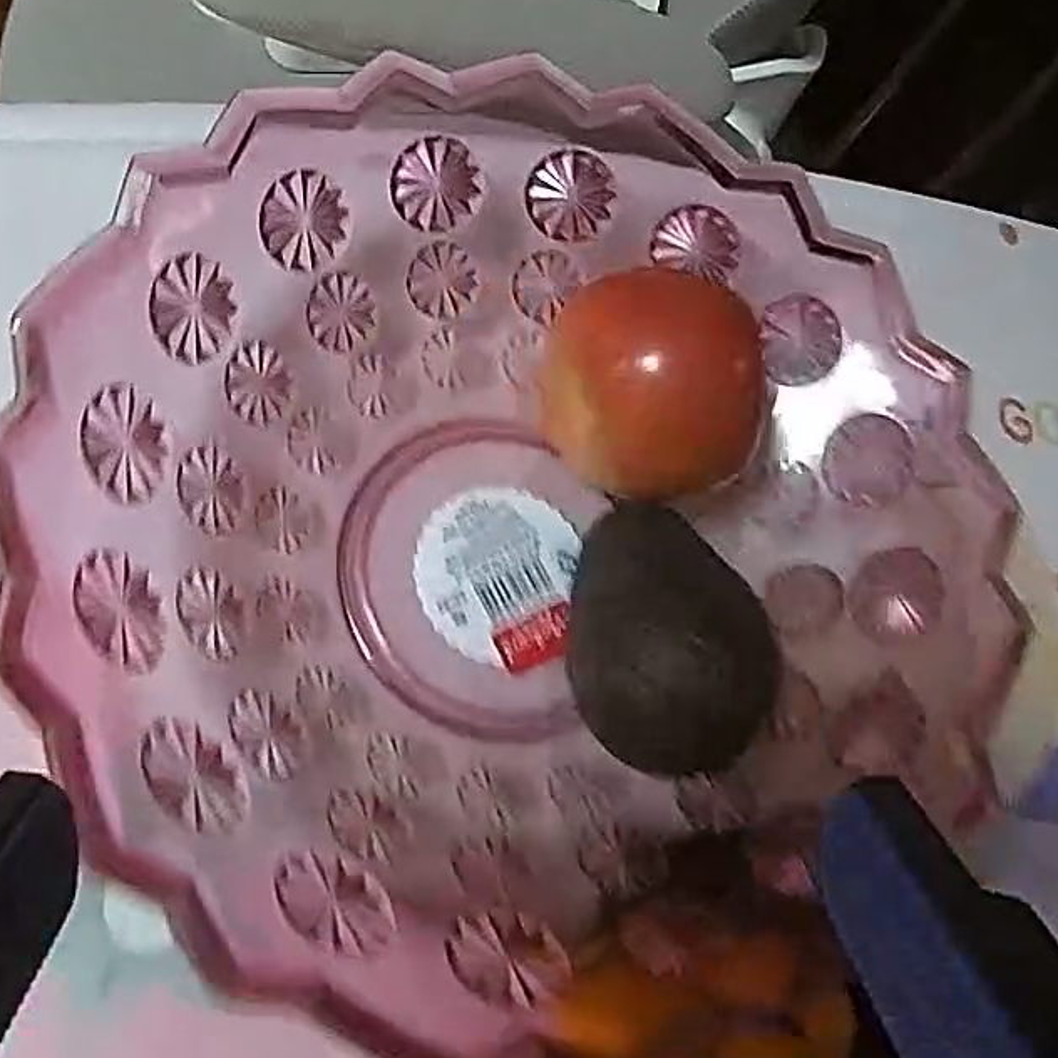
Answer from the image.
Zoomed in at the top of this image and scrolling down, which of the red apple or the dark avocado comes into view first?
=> The red apple.
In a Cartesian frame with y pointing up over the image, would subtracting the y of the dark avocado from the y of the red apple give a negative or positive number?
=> Positive.
